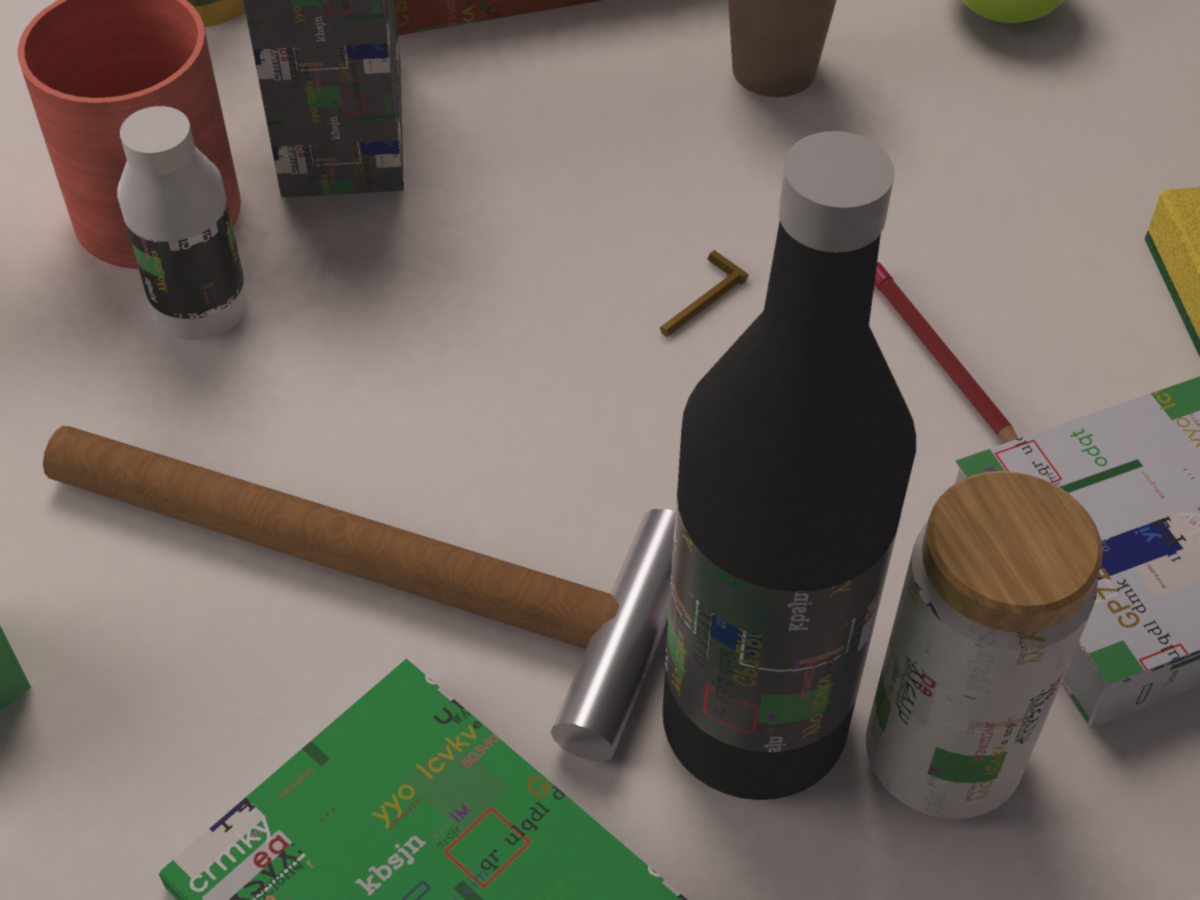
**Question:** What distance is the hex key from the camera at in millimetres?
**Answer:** 846 mm

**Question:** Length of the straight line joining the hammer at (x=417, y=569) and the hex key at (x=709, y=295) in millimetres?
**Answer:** 215 mm

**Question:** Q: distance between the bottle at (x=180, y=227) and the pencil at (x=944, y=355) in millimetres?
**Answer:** 355 mm

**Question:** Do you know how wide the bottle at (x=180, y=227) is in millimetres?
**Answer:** 45 mm

